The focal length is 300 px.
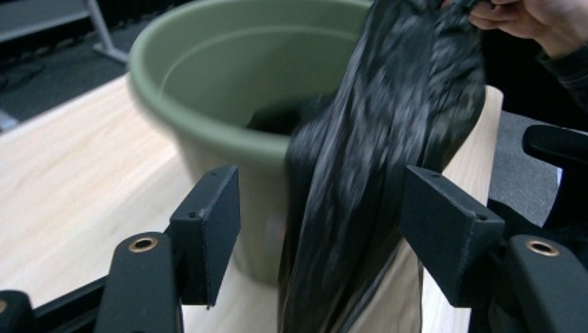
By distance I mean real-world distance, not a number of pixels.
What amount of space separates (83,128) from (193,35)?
11.93 inches

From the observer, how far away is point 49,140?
1.340 feet

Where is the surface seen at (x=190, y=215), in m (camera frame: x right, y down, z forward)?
(-0.024, 0.012, 0.071)

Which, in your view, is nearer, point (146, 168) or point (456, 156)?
point (146, 168)

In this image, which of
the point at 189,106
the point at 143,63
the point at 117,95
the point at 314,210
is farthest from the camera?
the point at 117,95

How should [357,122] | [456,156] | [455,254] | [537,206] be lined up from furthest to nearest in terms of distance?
1. [537,206]
2. [456,156]
3. [357,122]
4. [455,254]

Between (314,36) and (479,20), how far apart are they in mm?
227

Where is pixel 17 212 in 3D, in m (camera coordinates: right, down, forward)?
(-0.302, 0.050, 0.326)

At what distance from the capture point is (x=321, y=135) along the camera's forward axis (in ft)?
0.36

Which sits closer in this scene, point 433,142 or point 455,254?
point 455,254

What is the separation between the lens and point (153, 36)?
7.50 inches

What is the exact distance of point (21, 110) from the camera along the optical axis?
1539 mm

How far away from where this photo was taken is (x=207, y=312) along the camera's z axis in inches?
10.47

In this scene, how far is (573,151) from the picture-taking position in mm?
455

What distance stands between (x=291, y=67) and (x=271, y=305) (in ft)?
0.74

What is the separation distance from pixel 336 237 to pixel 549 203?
153.1cm

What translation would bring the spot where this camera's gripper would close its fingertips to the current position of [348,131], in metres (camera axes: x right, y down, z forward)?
(0.013, -0.022, 0.012)

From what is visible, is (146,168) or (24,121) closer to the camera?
(146,168)

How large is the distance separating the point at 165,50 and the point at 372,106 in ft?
0.49

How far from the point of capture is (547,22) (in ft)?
1.12

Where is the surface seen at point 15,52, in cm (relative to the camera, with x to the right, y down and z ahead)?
(-174.4, -71.9, 187.8)

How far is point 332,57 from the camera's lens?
28.7 centimetres

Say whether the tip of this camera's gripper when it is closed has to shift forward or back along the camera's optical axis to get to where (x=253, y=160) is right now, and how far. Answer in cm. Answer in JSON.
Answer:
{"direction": "forward", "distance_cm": 2.2}

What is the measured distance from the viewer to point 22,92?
1.66 metres

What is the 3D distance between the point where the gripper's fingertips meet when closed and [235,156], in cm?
4.3

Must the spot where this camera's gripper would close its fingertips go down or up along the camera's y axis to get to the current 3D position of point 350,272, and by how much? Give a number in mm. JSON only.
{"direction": "down", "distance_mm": 32}
